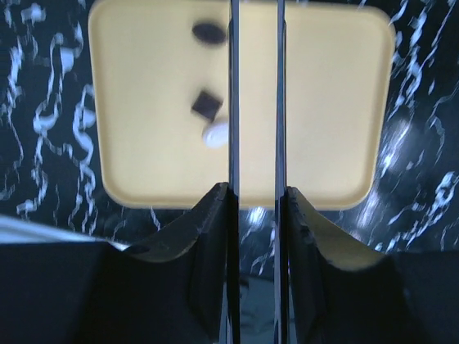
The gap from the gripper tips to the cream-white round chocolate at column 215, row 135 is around 8.1 in.
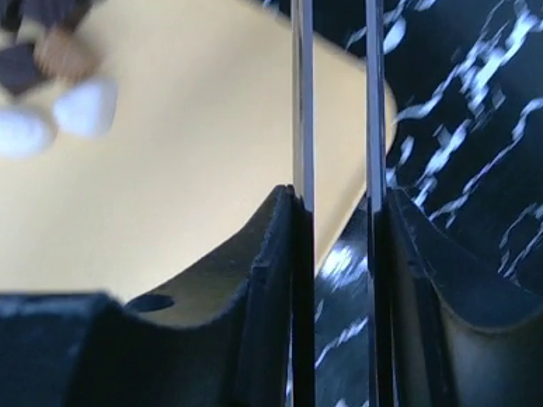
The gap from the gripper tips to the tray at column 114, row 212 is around 7.8 in.
